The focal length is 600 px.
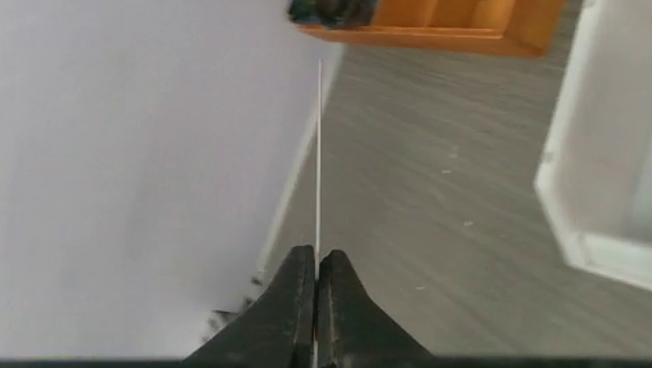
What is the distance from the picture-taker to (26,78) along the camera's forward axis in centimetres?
64.2

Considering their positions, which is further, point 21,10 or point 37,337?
point 37,337

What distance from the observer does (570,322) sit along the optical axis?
1.248 ft

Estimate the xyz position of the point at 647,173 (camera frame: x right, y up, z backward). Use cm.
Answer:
(19.1, 0.6, -35.2)

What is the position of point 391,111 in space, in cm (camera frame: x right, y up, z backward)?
(6.5, 7.2, -59.3)

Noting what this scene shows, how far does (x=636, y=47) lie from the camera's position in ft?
1.104

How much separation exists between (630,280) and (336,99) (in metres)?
0.429

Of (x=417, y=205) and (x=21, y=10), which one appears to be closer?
(x=417, y=205)

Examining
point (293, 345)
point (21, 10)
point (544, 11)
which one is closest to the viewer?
point (293, 345)

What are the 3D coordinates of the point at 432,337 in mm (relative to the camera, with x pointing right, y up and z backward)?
(86, -124, -481)

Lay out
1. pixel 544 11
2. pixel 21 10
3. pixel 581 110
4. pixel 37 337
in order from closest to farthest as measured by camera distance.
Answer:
pixel 581 110, pixel 544 11, pixel 21 10, pixel 37 337

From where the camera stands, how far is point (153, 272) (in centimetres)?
79.0

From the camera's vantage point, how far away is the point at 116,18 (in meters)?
0.659

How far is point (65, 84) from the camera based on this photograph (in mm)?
660

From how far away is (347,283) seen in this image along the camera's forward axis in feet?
0.375

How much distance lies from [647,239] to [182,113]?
21.38 inches

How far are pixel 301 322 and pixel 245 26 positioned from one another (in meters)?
0.673

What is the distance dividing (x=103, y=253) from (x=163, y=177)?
0.400 ft

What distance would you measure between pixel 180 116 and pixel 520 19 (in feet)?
1.452

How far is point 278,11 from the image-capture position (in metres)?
0.737

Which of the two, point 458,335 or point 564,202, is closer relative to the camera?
point 564,202

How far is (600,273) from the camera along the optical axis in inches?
13.16

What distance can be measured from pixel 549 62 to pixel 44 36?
510mm
